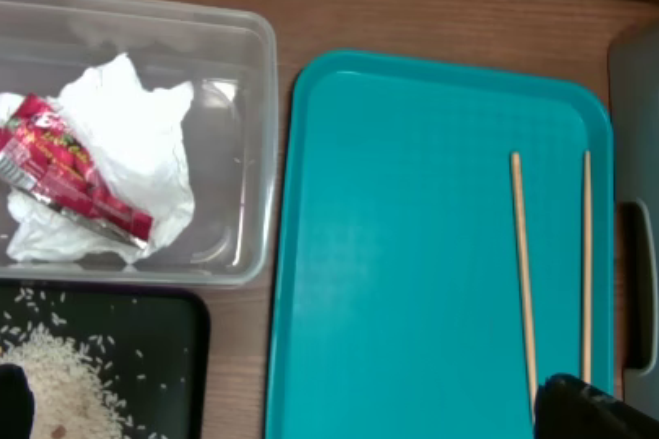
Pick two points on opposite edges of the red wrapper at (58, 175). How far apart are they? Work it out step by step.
Real span: about 11.3 cm
Edges: (7, 124), (121, 238)
Span in the image = sqrt((121 - 7)^2 + (238 - 124)^2) = 161 px
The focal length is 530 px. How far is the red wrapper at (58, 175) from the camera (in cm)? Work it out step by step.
Distance from the camera = focal length * real span / span in the image = 530 * 11.3 / 161 = 37.2 cm
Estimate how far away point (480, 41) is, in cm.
50.4
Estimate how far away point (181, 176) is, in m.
0.426
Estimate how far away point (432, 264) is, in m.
0.465
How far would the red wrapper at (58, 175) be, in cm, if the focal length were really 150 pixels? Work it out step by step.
Distance from the camera = focal length * real span / span in the image = 150 * 11.3 / 161 = 10.5 cm
